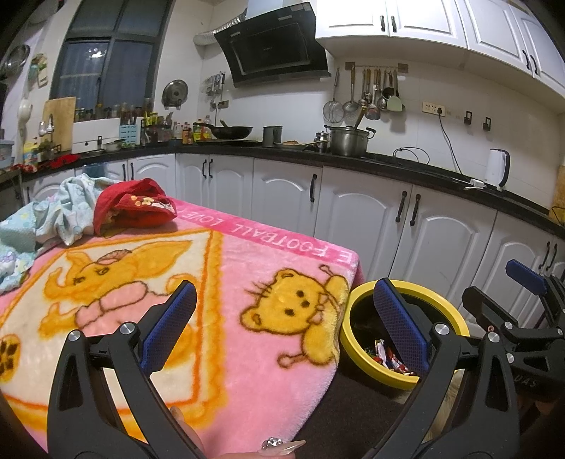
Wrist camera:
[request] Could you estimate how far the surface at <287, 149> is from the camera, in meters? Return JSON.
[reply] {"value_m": 1.003}
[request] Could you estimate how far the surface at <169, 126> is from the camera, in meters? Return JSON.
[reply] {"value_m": 1.799}
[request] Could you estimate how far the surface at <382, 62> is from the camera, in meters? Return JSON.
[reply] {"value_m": 1.029}
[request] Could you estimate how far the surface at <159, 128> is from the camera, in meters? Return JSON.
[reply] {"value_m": 1.711}
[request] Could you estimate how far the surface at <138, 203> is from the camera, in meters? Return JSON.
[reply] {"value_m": 0.421}
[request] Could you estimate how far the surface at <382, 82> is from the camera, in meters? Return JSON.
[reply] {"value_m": 1.072}
